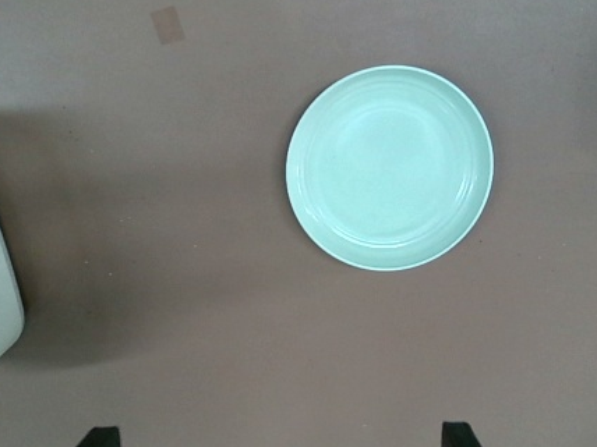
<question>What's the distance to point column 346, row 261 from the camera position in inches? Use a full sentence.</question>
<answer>From the lens, point column 346, row 261 is about 21.3 inches away.</answer>
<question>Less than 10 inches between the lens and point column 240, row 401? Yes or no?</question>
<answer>no</answer>
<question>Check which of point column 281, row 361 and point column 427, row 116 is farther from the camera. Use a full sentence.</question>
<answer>Between point column 281, row 361 and point column 427, row 116, the more distant from the lens is point column 281, row 361.</answer>
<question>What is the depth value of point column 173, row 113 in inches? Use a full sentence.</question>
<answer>Point column 173, row 113 has a depth from the camera of 20.7 inches.</answer>
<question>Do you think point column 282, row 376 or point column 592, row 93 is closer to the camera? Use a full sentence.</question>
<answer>When point column 282, row 376 and point column 592, row 93 are compared by distance to the camera, the closer is point column 592, row 93.</answer>
